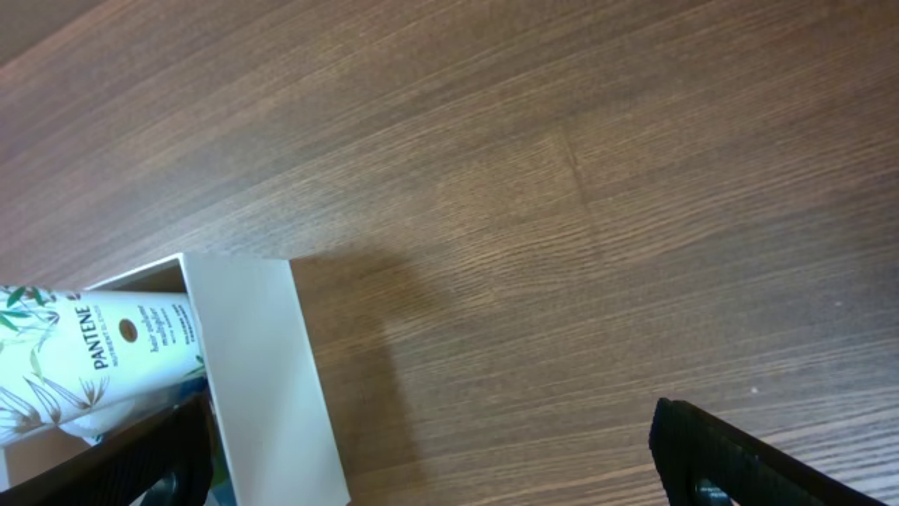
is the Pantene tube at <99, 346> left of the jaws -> Yes.
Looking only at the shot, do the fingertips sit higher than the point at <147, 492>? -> Yes.
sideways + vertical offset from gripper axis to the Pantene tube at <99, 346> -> Left by 15.8 centimetres / down by 5.3 centimetres.
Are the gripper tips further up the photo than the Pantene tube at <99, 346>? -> No.
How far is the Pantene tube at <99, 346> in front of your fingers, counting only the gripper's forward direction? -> 9.5 centimetres.
